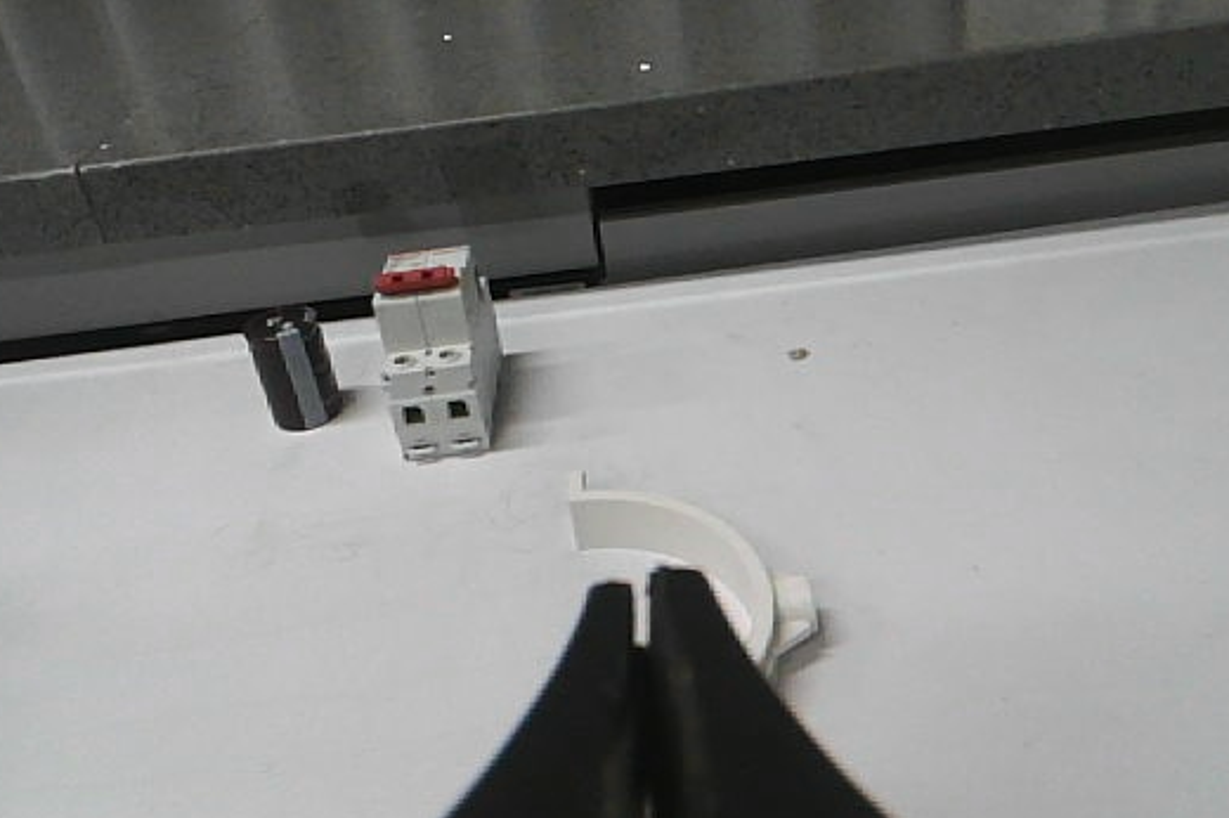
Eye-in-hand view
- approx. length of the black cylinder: 5.1 cm
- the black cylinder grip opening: 2.8 cm
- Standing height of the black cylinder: 4.6 cm
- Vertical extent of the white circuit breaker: 7.1 cm
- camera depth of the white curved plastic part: 34.3 cm
